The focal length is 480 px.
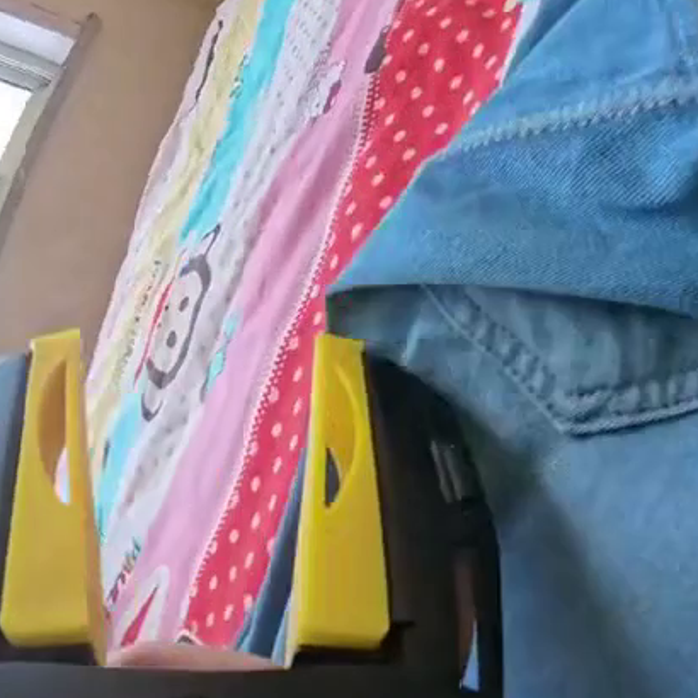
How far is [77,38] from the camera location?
1062 millimetres

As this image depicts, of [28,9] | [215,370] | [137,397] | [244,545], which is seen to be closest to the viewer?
[244,545]

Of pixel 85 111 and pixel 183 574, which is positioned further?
pixel 85 111

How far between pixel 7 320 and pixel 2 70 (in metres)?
0.904

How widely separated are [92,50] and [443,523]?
153.2 centimetres

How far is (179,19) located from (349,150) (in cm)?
139.2

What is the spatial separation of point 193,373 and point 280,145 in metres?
0.215

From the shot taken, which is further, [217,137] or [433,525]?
[217,137]

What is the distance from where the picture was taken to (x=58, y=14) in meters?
1.035

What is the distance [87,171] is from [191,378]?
1022 millimetres

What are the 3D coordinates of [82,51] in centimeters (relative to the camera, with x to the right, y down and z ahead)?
(-70.0, -87.8, 107.4)

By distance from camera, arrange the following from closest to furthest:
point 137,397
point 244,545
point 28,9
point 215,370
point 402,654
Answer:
point 402,654, point 244,545, point 215,370, point 137,397, point 28,9

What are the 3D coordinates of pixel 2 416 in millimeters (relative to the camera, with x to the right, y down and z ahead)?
(-64, 13, 73)

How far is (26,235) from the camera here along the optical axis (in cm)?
101.4

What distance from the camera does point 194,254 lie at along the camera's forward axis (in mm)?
495

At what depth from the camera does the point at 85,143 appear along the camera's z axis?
109.6 centimetres

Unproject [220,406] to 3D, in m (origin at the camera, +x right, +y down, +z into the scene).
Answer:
(-0.093, 0.042, 0.343)

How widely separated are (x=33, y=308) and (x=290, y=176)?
100.4 cm

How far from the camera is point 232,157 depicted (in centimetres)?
49.8

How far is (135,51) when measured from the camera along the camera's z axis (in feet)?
3.819

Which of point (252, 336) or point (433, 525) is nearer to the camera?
point (433, 525)

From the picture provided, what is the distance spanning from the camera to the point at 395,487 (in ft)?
0.275

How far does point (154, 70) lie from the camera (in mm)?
1198
